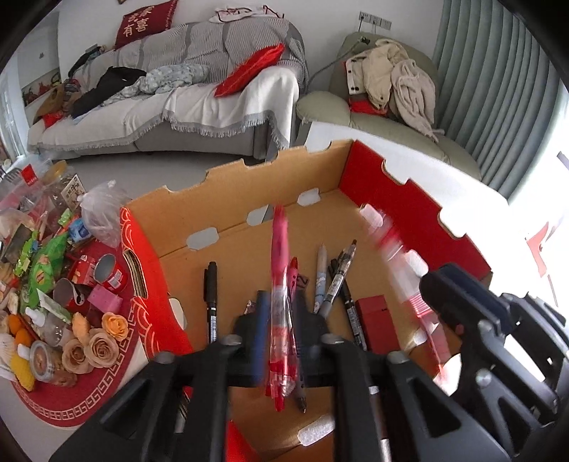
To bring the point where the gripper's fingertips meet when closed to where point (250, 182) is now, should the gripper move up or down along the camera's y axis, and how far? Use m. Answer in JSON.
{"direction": "up", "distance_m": 0.098}

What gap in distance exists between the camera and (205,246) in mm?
240

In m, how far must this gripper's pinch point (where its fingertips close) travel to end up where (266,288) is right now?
0.09

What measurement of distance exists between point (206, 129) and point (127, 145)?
62.8 cm

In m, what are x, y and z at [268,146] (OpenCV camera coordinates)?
(-0.050, -0.471, 0.998)

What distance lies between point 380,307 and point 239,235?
17.7 centimetres

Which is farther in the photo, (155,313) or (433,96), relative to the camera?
(433,96)

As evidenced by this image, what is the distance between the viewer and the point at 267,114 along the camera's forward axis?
84.8cm

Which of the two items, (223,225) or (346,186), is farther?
(346,186)

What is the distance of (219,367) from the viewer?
2.52 inches

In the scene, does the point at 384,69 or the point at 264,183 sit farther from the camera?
the point at 384,69

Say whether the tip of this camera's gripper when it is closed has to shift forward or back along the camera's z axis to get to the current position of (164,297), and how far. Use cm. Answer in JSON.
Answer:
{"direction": "forward", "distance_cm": 4.0}

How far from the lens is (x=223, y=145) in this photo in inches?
39.74

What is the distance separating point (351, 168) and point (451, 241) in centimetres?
16.6

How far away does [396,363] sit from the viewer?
0.06 meters

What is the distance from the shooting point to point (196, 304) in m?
0.20

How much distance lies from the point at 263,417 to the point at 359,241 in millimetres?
227

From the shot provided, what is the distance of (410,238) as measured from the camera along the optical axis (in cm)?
24.1

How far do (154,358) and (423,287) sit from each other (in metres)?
0.13

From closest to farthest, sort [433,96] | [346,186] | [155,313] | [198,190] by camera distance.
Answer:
[155,313], [198,190], [346,186], [433,96]

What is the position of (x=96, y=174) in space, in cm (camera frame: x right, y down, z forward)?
(-125.9, -47.3, 105.8)

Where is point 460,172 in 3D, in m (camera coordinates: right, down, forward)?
(0.549, -0.213, 0.465)

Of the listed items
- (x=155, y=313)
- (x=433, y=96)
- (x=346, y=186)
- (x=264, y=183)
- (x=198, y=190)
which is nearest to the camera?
(x=155, y=313)

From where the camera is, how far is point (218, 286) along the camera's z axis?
213 mm

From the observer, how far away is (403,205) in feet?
0.77

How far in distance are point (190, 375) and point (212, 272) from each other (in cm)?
15.3

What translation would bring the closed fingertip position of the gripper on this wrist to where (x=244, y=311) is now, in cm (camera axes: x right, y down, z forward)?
(-3.3, 3.0, 6.9)
